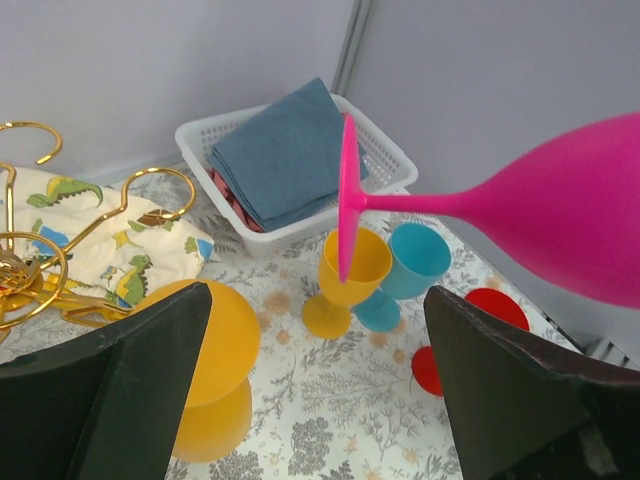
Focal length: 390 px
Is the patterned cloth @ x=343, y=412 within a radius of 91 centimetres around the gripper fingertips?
Yes.

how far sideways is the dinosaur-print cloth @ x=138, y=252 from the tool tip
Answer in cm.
Left by 24.4 centimetres.

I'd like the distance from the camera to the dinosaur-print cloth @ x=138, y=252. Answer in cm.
52.2 centimetres.

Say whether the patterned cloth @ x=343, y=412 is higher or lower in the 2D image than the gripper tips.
Lower.

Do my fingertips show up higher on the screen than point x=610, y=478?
Yes.

